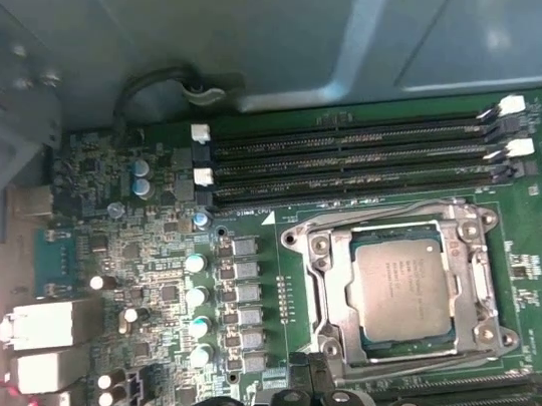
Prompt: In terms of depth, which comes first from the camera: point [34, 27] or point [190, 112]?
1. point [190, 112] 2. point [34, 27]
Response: 2

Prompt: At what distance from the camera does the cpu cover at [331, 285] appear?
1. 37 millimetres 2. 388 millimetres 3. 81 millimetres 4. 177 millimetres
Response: 4

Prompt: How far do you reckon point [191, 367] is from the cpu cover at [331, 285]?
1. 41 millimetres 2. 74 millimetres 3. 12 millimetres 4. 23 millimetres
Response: 2

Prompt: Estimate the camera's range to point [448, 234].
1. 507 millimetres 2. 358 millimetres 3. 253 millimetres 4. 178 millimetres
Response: 4

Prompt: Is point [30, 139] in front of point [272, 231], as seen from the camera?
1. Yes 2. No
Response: 1

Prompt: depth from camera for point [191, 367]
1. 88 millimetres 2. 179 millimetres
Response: 2

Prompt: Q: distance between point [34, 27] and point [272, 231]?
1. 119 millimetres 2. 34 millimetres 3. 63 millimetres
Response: 1

